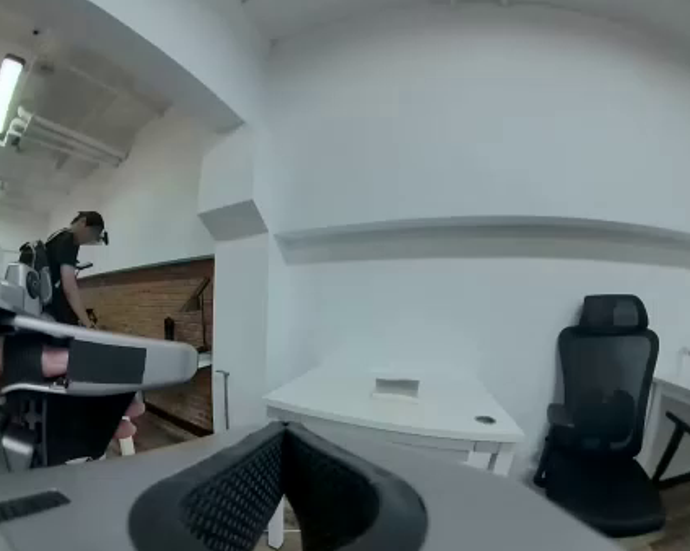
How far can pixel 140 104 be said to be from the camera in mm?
1736

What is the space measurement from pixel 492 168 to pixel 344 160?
2.320 feet

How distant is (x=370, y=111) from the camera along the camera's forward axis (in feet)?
4.08

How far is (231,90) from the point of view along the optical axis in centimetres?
112.7

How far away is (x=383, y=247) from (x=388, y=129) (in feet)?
2.02

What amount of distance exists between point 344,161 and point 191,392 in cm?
192.7

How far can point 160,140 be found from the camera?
1823 mm

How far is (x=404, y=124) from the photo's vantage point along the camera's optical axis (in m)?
1.19

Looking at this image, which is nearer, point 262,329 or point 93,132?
point 262,329

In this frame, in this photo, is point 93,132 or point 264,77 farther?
point 93,132

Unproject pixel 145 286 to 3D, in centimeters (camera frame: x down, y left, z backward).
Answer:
(7.2, 180.0, -178.2)

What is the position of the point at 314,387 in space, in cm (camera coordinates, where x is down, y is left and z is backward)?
(43.6, 10.7, -89.2)

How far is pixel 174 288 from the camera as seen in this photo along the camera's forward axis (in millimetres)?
1670

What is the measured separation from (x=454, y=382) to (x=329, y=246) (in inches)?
36.51

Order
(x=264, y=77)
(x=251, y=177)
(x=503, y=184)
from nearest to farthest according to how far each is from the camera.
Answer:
(x=503, y=184) < (x=251, y=177) < (x=264, y=77)

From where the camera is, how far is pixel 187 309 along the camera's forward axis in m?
1.37

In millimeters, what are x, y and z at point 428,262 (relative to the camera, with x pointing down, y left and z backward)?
(-67, -416, -1229)

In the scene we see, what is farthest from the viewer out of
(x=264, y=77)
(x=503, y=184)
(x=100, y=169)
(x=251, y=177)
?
(x=100, y=169)

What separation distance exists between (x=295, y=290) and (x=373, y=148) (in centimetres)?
87.3

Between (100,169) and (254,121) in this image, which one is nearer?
(254,121)

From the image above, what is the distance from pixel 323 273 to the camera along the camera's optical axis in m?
1.37

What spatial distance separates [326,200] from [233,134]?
2.297ft

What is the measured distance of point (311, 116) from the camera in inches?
52.33
